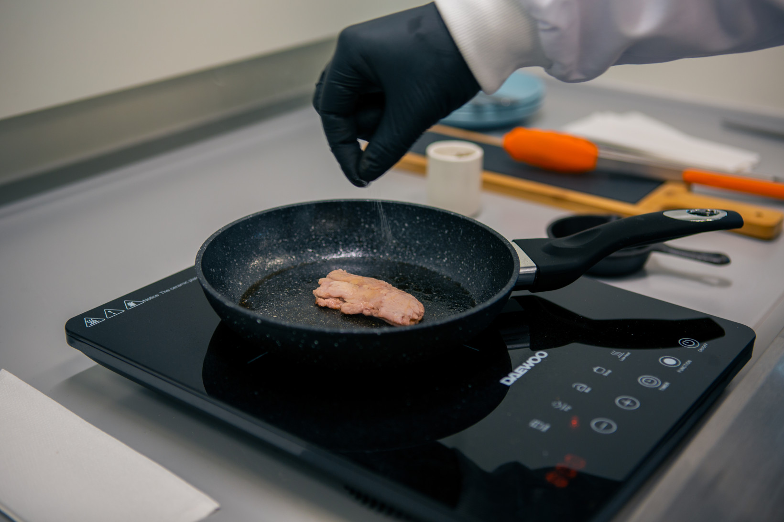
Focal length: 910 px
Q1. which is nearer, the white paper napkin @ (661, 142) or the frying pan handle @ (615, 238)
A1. The frying pan handle

